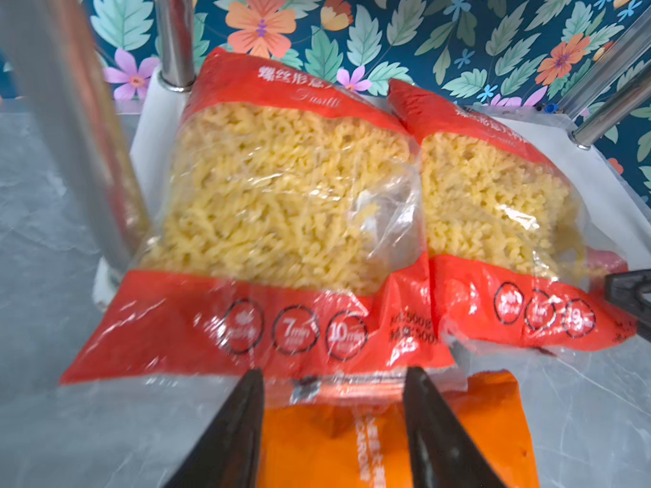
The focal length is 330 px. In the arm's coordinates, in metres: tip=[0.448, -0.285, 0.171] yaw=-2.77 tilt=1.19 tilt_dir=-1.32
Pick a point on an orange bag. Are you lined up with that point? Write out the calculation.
Orange bag: pixel (325, 446)
Spot straight below the gripper: (271, 444)
Gap right in the picture ~ 0.024 m
Gap up in the picture ~ -0.004 m
Picture right, in the arm's axes = (cos(yaw), sin(yaw)) = (cos(-2.77), sin(-2.77)) = (-0.932, -0.363)
Picture up, in the arm's axes = (-sin(yaw), cos(yaw)) = (0.363, -0.932)
Move = gap right * picture right + gap up * picture up = 0.024 * (-0.932, -0.363) + (-0.004) * (0.363, -0.932) = (-0.024, -0.005) m
Target = tip + move = (0.448, -0.285) + (-0.024, -0.005) = (0.424, -0.290) m
Length of the move = sqrt((-0.024)**2 + (-0.005)**2) = 0.025 m
Lined up (within 0.02 m)? 0.025 >= 0.02, so no
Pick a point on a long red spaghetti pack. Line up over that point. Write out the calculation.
Long red spaghetti pack: pixel (280, 278)
Spot straight below the gripper: (271, 444)
Gap right in the picture ~ -0.017 m (measured parallel to the ground, though from here the point appears right of the landing spot)
Gap up in the picture ~ 0.052 m
Picture right, in the arm's axes = (cos(yaw), sin(yaw)) = (cos(-2.77), sin(-2.77)) = (-0.932, -0.363)
Picture up, in the arm's axes = (-sin(yaw), cos(yaw)) = (0.363, -0.932)
Move = gap right * picture right + gap up * picture up = -0.017 * (-0.932, -0.363) + 0.052 * (0.363, -0.932) = (0.035, -0.042) m
Target = tip + move = (0.448, -0.285) + (0.035, -0.042) = (0.483, -0.327) m
Length of the move = sqrt(0.035**2 + (-0.042)**2) = 0.055 m
Lined up already (within 0.02 m)? 0.055 >= 0.02, so no
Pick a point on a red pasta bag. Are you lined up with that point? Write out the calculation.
Red pasta bag: pixel (519, 272)
Spot straight below the gripper: (271, 444)
Gap right in the picture ~ 0.126 m
Gap up in the picture ~ 0.073 m
Picture right, in the arm's axes = (cos(yaw), sin(yaw)) = (cos(-2.77), sin(-2.77)) = (-0.932, -0.363)
Picture up, in the arm's axes = (-sin(yaw), cos(yaw)) = (0.363, -0.932)
Move = gap right * picture right + gap up * picture up = 0.126 * (-0.932, -0.363) + 0.073 * (0.363, -0.932) = (-0.091, -0.114) m
Target = tip + move = (0.448, -0.285) + (-0.091, -0.114) = (0.357, -0.399) m
Length of the move = sqrt((-0.091)**2 + (-0.114)**2) = 0.146 m
Lined up (within 0.02 m)? 0.146 >= 0.02, so no
